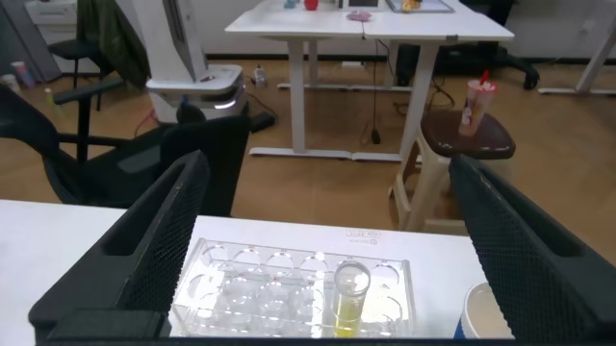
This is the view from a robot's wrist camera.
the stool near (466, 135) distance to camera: 1.09 m.
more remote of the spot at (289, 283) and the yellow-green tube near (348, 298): The spot at (289, 283).
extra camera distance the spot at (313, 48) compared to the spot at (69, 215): 1.84 m.
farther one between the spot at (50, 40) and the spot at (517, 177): The spot at (50, 40).
